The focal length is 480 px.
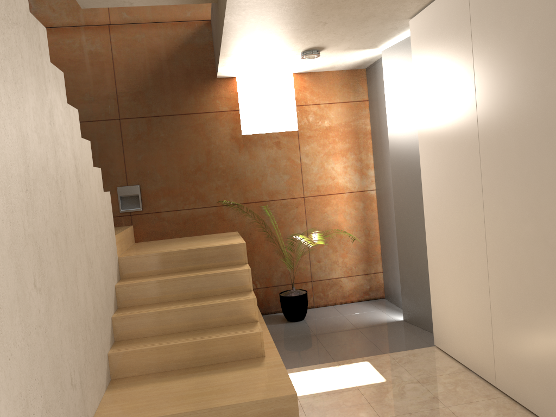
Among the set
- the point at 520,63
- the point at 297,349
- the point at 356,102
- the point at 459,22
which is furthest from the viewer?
the point at 356,102

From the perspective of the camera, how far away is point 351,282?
5.28 meters

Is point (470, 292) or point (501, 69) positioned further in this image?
point (470, 292)

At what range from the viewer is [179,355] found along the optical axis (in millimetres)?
3291

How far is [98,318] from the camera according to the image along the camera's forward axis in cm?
307

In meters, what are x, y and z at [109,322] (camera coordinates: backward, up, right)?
(-3.38, -0.80, -1.18)

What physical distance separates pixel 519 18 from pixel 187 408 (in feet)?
8.86

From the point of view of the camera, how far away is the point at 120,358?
3231 mm

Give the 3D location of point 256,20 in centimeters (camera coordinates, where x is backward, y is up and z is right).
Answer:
(-330, 128, -15)

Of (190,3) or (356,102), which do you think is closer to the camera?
(190,3)

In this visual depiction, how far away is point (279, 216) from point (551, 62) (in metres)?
3.26

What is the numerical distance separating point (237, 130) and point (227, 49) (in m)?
1.20

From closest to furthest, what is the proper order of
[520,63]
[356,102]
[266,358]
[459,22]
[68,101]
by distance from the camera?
1. [520,63]
2. [459,22]
3. [266,358]
4. [68,101]
5. [356,102]

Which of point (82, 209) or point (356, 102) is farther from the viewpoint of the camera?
point (356, 102)

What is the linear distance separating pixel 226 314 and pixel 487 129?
2.17 metres

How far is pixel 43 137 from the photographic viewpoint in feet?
7.75

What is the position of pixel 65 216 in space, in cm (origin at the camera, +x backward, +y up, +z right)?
(-259, -4, -114)

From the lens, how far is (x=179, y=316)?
3.53m

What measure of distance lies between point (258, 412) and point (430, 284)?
5.60 ft

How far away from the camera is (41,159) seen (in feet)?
7.53

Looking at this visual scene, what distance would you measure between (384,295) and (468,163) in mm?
2670

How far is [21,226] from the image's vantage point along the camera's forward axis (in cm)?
196

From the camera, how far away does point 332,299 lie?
5260 millimetres
